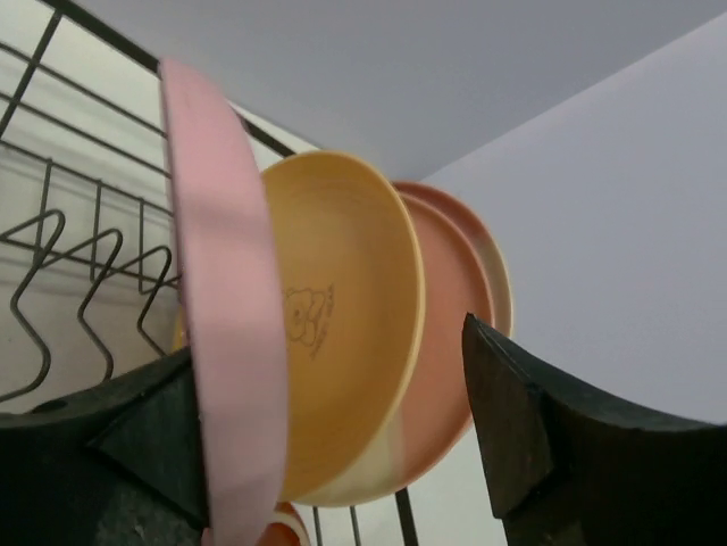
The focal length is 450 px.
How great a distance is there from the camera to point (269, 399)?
0.346ft

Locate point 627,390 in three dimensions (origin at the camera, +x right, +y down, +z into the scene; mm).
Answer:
(375, 176, 651)

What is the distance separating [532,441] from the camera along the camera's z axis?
0.083m

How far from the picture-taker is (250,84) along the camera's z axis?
48.8cm

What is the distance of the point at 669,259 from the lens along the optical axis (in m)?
0.638

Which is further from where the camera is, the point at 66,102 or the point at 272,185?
the point at 66,102

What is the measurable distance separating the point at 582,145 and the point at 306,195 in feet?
2.016

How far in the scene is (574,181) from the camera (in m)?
0.711

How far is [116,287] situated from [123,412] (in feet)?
0.838

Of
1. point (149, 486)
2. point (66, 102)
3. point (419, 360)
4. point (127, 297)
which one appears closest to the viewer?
point (149, 486)

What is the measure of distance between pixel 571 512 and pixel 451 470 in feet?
1.889

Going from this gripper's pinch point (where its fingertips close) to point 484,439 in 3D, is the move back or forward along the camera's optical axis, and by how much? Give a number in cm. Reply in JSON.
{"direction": "back", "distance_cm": 3.1}

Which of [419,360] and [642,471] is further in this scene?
[419,360]

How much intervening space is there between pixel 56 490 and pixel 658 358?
0.739 m

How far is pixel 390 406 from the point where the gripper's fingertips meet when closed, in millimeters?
52

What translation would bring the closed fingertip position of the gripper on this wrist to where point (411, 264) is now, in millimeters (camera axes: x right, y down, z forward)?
(22, -21, 48)

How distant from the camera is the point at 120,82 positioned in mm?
374

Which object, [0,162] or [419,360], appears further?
[0,162]

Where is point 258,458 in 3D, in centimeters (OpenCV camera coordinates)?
(-2.7, 4.4, 10.4)

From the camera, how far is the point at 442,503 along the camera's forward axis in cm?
54.2

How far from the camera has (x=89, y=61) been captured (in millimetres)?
354

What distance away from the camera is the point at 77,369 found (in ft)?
0.841

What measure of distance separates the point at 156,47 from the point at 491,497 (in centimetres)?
45.9

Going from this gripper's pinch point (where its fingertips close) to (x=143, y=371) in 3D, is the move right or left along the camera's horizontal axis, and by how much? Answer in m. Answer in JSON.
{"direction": "left", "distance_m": 0.044}

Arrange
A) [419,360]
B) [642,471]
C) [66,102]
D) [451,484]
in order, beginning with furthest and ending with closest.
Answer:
[451,484]
[66,102]
[419,360]
[642,471]

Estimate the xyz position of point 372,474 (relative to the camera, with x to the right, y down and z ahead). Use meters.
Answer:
(0.000, 0.099, 0.217)

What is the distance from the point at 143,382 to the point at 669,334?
72.0 centimetres
